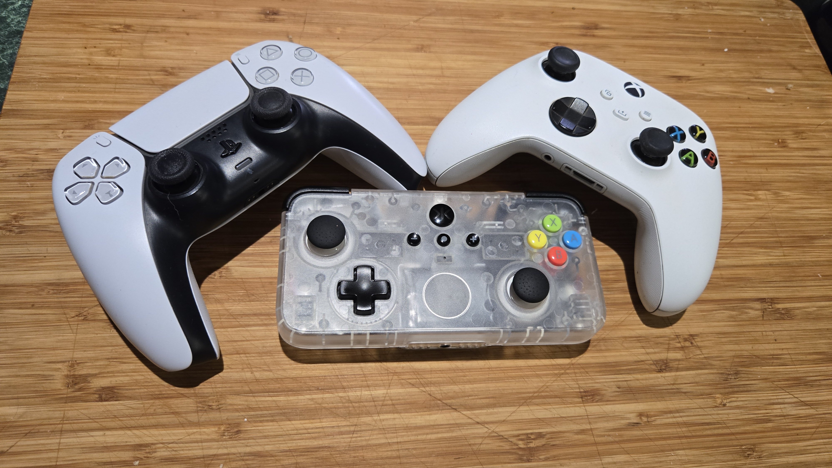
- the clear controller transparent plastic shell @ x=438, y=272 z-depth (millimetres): 283
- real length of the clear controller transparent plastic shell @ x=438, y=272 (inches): 6
